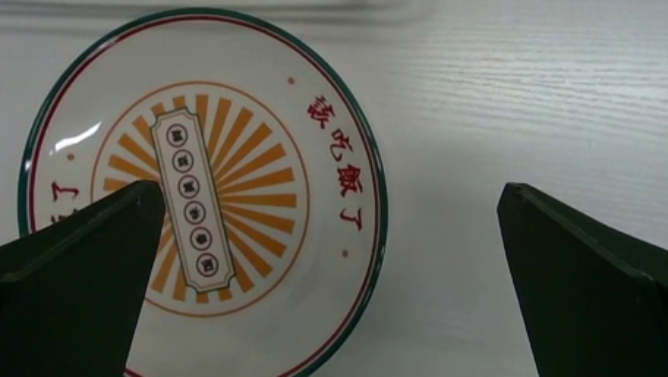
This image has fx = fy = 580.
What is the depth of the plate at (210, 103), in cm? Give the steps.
Physical size ~ 19.6 cm
Edge pixels: (102, 38), (322, 364)
Size in the image = sqrt((322 - 102)**2 + (364 - 38)**2) = 393 px
Distance = focal length * physical size / size in the image = 580 * 19.6 / 393 = 28.9 cm
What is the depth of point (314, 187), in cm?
28.8
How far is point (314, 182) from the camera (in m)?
0.288
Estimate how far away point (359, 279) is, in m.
0.271
